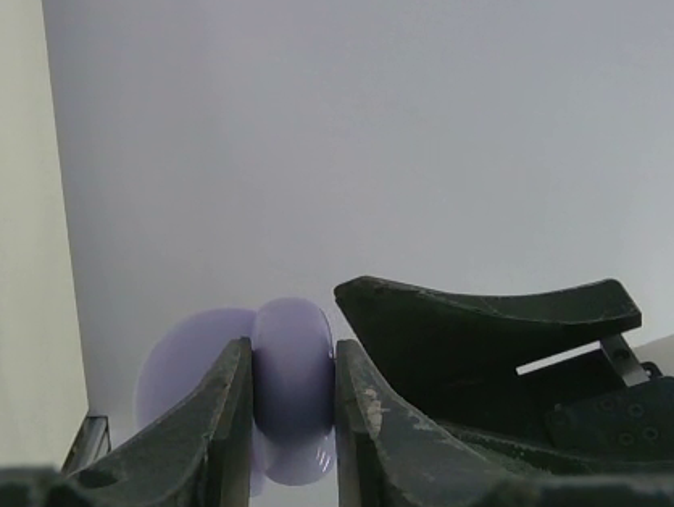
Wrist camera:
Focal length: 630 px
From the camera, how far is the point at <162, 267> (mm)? Approximately 727mm.
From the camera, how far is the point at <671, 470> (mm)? Approximately 196mm.
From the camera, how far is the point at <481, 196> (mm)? Approximately 775mm.
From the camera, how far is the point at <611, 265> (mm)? Approximately 829mm.
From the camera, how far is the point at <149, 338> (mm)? Approximately 742mm.
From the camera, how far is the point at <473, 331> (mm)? Approximately 233mm.
